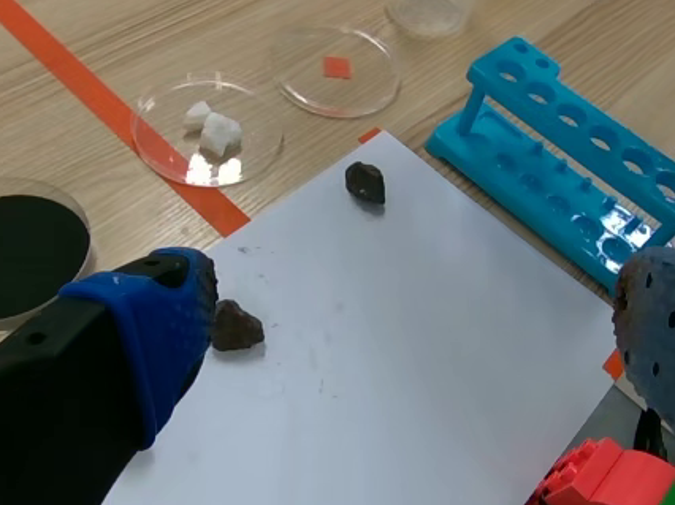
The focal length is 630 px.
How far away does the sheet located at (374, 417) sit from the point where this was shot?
About 308 mm from the camera.
